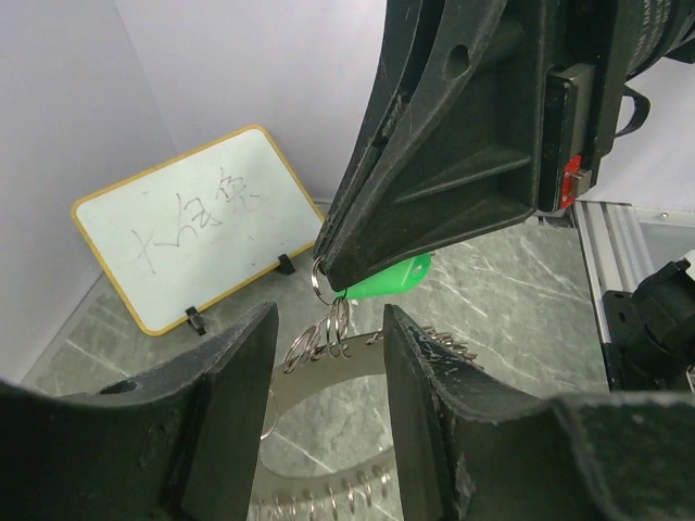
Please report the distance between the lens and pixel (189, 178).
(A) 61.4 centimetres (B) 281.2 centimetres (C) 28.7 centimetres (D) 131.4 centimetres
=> A
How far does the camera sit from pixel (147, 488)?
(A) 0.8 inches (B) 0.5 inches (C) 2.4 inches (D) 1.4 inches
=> C
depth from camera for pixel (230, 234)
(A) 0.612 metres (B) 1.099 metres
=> A
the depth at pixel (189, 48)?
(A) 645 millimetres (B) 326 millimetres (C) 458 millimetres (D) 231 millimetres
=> A
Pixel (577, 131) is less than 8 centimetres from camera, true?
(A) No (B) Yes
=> A
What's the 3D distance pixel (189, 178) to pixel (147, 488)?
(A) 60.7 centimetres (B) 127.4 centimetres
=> A
